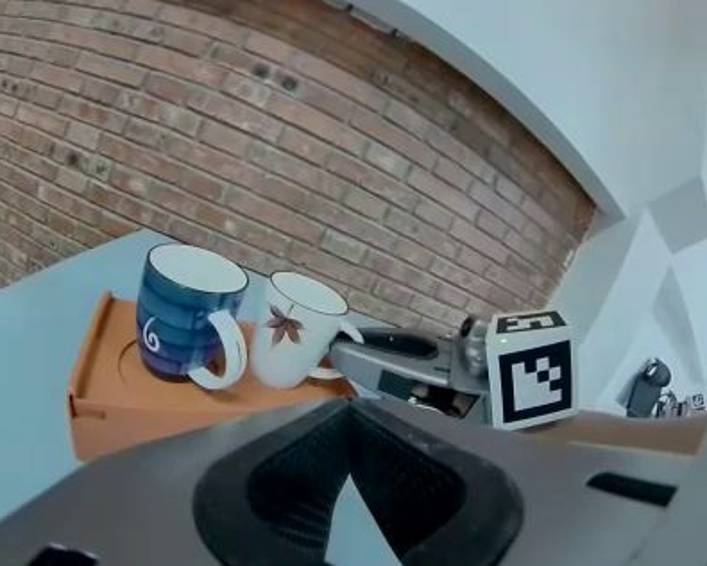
- how much behind the point at (163, 319) is the brick wall near (212, 120)
(in millimetres)
- 342 millimeters
- how much behind the point at (491, 335) is the point at (480, 262)
(in millimetres)
- 577 millimeters
- how much behind the tray near (102, 396) is the point at (274, 58)
(in millimetres)
- 339 millimeters
